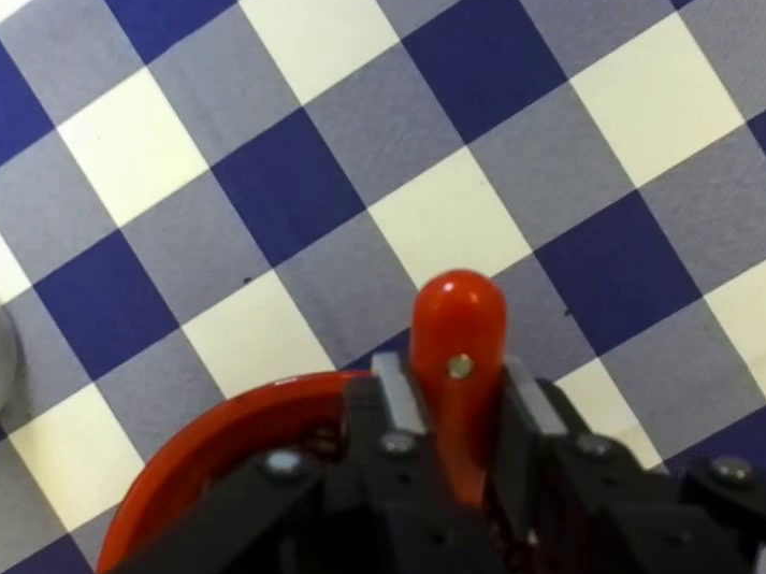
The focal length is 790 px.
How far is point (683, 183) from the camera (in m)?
0.268
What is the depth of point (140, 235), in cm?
29.0
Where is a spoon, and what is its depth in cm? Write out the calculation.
Location: (459, 326)
Opposite edges: (417, 384), (500, 391)
Apparent size = sqrt((500 - 417)**2 + (391 - 384)**2) = 83 px
Physical size ~ 1.6 cm
Depth = focal length * physical size / apparent size = 790 * 1.6 / 83 = 15.2 cm
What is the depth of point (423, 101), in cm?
27.4
